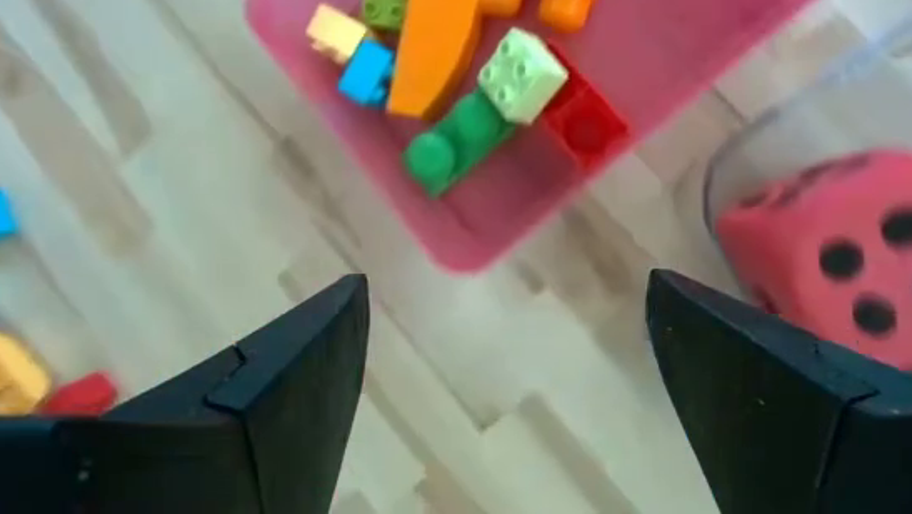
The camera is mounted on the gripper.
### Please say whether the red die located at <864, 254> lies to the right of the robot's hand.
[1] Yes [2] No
[1] Yes

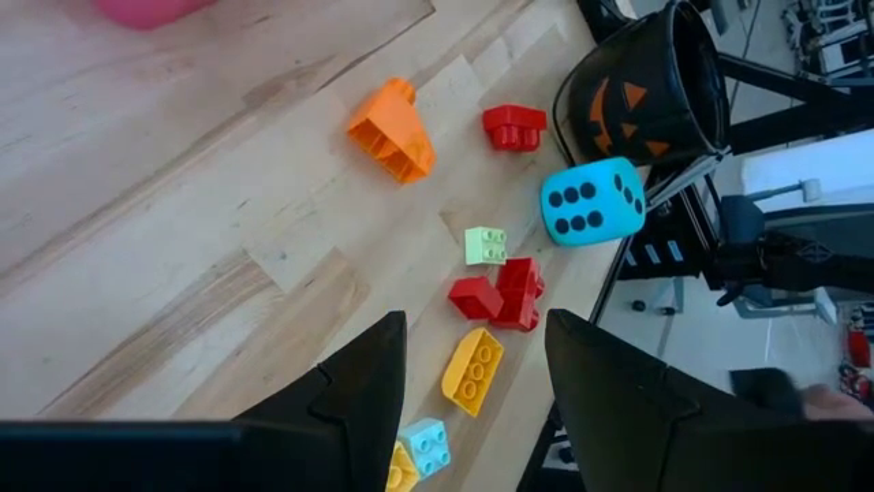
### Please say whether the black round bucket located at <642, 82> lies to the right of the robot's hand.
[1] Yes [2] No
[1] Yes

